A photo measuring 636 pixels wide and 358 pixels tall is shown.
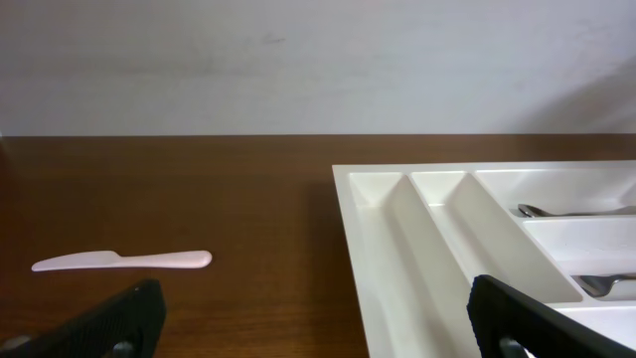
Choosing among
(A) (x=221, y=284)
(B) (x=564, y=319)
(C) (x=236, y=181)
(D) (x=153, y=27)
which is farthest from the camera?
(D) (x=153, y=27)

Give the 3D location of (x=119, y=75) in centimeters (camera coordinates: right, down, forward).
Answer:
(-33.7, -17.7, 53.9)

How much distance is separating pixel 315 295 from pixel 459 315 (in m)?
0.126

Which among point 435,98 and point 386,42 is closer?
point 386,42

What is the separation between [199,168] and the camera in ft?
1.628

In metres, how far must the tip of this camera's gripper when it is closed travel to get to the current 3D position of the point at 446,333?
0.230

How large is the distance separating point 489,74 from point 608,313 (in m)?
0.455

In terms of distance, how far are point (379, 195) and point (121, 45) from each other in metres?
0.474

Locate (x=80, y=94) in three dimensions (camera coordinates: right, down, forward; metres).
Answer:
(-0.411, -0.146, 0.550)

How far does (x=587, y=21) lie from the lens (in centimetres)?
54.3

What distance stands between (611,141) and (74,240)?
88.7cm

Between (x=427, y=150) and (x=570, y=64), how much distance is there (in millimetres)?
307

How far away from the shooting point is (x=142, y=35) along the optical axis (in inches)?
20.20

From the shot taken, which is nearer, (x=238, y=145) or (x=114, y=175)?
(x=114, y=175)

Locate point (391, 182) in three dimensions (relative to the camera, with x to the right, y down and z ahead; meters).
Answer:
(0.090, 0.003, 0.406)

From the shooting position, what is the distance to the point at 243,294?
30.1 centimetres

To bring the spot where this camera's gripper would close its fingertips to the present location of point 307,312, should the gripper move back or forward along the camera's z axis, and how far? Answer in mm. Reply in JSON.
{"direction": "forward", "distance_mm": 191}

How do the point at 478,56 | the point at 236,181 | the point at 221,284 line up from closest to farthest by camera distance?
the point at 221,284, the point at 236,181, the point at 478,56

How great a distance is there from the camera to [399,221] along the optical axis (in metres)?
0.394

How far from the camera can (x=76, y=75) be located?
0.534m

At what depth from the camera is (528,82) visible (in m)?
0.587

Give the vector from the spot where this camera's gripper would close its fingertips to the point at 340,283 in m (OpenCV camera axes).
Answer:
(0.021, 0.068, 0.219)

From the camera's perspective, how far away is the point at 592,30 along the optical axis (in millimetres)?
551

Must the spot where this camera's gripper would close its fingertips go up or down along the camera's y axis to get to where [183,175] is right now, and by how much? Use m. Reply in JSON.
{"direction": "up", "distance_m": 0.040}

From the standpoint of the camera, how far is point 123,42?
516 millimetres

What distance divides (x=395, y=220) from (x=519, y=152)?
32.1cm

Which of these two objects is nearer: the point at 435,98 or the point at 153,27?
the point at 153,27
